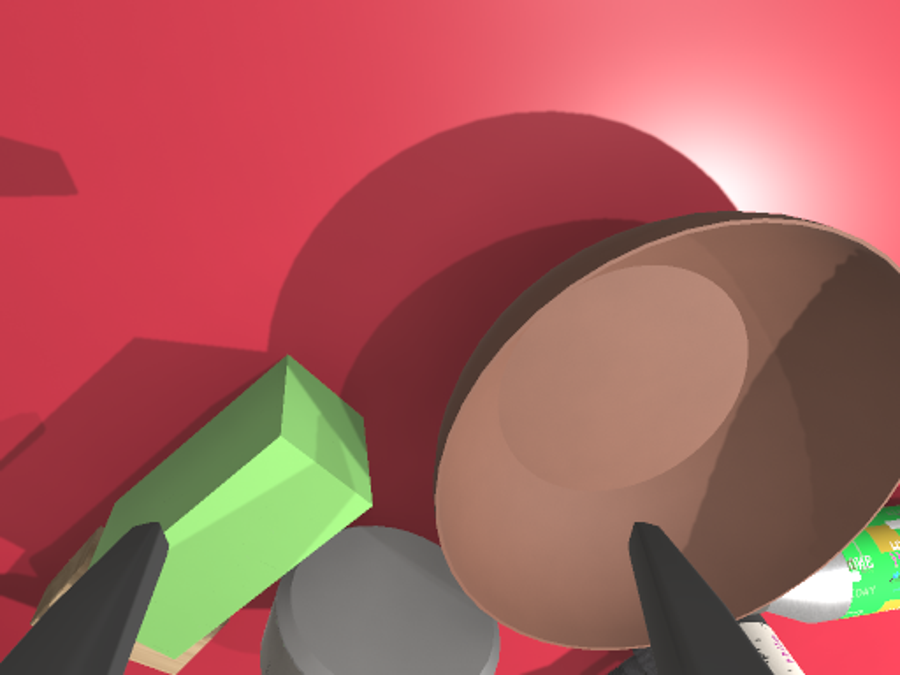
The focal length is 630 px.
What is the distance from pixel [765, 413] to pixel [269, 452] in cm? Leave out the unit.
20.2
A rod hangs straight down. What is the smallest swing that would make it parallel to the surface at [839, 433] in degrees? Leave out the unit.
29
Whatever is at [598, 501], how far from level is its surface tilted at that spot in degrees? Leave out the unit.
40
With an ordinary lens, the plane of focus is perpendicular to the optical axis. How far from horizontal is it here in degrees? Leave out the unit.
29
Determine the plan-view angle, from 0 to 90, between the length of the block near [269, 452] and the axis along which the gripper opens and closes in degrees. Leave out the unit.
39
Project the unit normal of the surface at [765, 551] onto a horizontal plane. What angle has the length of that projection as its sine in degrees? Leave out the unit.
70
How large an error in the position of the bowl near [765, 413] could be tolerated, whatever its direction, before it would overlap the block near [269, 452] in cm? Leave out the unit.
2.0
